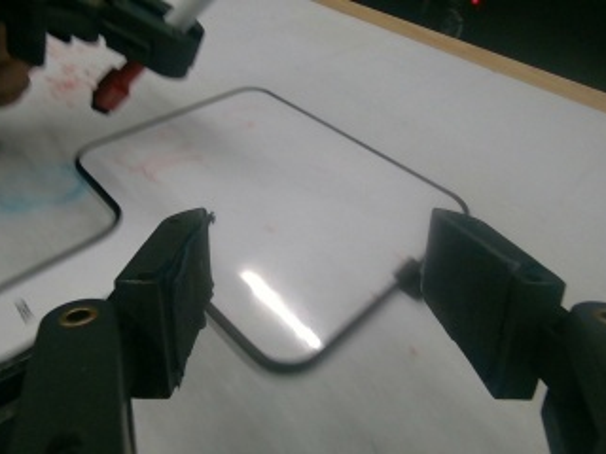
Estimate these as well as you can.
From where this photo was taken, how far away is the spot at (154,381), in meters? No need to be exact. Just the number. 0.07
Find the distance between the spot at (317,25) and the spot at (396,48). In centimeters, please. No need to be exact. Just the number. 10
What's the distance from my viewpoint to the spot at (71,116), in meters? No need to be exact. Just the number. 0.29
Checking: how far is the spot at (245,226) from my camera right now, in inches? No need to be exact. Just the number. 9
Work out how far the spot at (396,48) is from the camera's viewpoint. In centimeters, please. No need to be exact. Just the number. 43
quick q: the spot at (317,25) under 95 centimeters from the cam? Yes.
